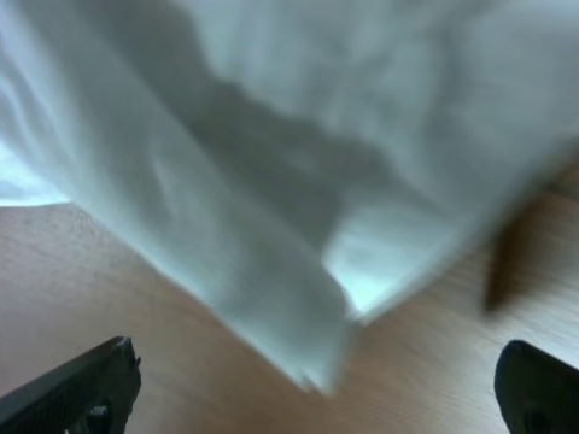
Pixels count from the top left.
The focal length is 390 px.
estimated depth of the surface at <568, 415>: 0.07 m
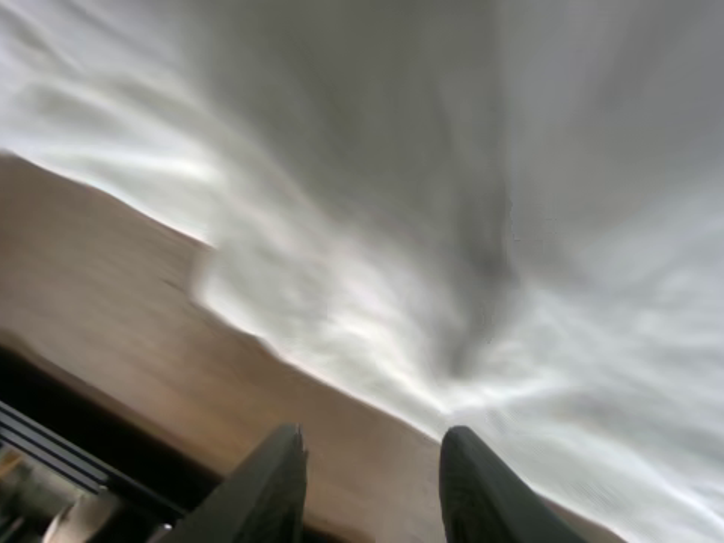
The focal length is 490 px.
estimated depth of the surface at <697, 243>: 0.10 m
